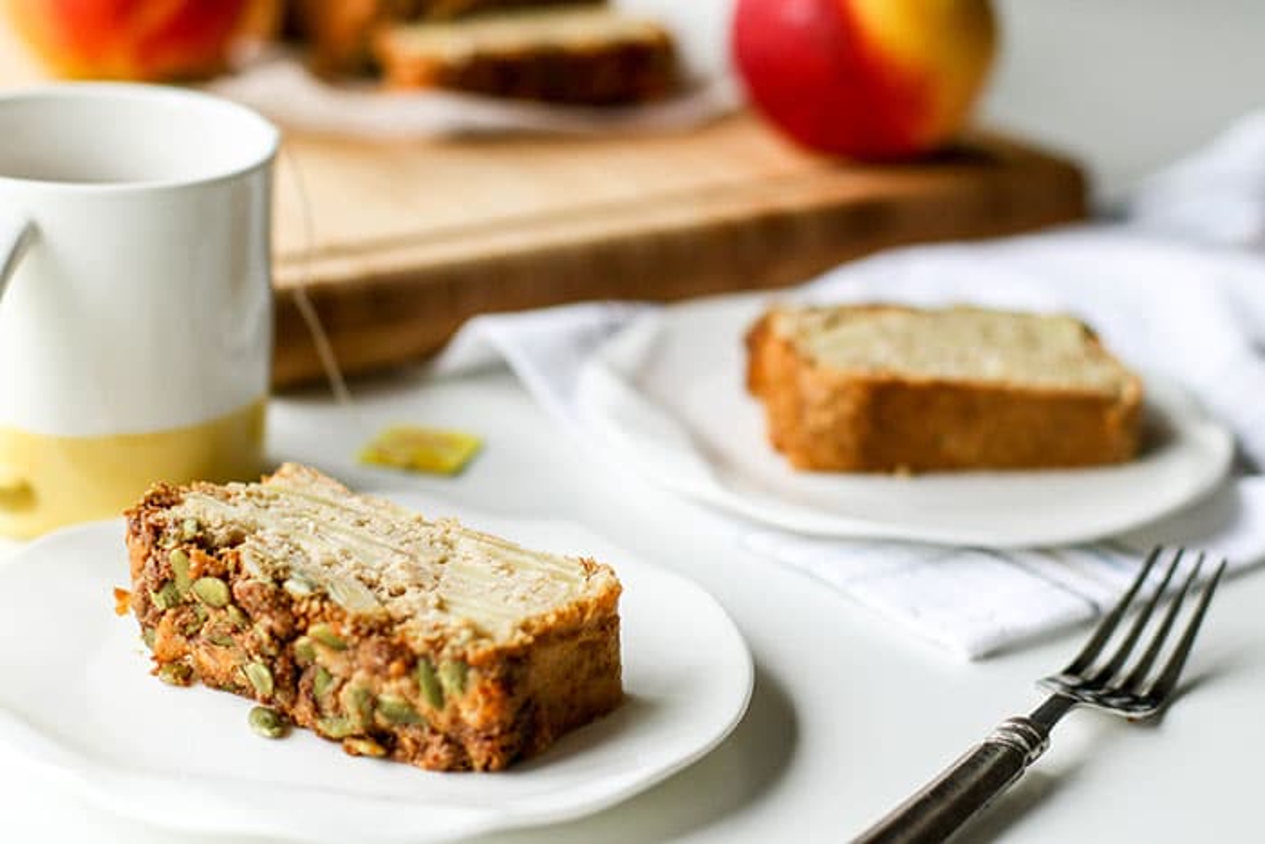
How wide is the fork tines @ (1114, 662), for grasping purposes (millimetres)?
21 mm

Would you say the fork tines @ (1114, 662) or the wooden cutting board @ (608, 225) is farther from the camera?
The wooden cutting board

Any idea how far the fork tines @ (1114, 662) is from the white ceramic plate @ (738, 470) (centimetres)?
13.0 cm

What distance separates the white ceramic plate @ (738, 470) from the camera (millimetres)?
681 mm

